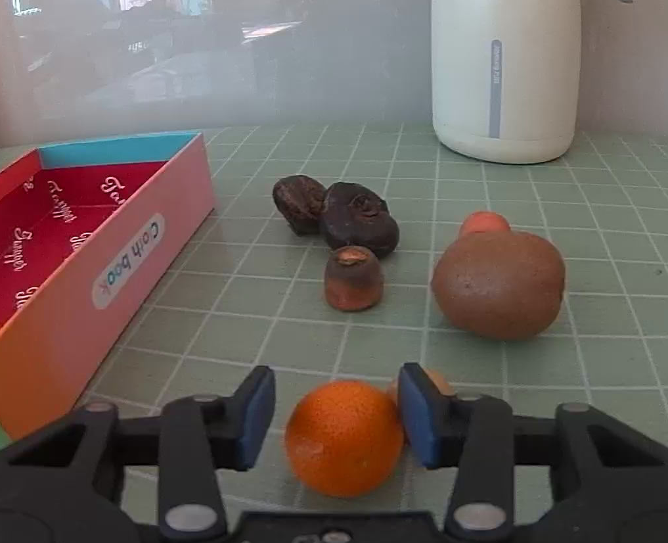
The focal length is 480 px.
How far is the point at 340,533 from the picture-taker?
5.5 cm

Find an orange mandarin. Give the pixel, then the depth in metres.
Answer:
(343, 437), 0.121 metres

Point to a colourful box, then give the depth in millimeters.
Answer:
(87, 289), 209 millimeters

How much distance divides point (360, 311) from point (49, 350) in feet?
0.488

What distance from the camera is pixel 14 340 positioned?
16.1 centimetres

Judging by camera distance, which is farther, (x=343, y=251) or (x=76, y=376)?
(x=343, y=251)

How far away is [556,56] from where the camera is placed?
32.2cm

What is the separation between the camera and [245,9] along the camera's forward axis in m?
0.472

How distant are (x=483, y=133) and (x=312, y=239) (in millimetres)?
169

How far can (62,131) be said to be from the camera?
0.609 meters

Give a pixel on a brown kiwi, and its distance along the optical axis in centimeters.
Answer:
(498, 286), 19.4 centimeters

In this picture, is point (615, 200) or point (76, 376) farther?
point (615, 200)

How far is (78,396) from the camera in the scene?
0.203 metres

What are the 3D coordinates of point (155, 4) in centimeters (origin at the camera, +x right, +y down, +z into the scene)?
(-21.1, -31.2, 48.6)

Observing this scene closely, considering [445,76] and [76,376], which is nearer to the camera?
[76,376]

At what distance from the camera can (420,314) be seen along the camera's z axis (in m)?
0.237

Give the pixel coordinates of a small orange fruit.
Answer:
(485,223)

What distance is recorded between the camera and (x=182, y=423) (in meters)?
0.083

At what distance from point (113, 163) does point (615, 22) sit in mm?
484

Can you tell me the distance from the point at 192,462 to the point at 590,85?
0.507 m

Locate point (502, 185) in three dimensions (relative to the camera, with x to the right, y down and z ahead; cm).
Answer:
(12.5, -6.4, 34.5)
